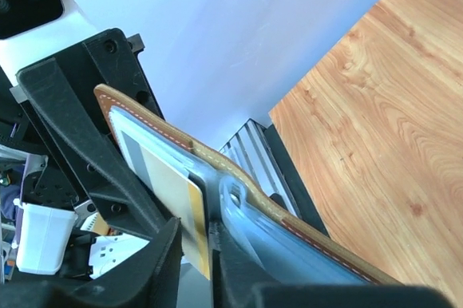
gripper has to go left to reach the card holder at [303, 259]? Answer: No
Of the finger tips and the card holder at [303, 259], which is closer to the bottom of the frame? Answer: The card holder at [303, 259]
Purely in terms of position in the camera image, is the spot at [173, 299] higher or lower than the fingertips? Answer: Lower
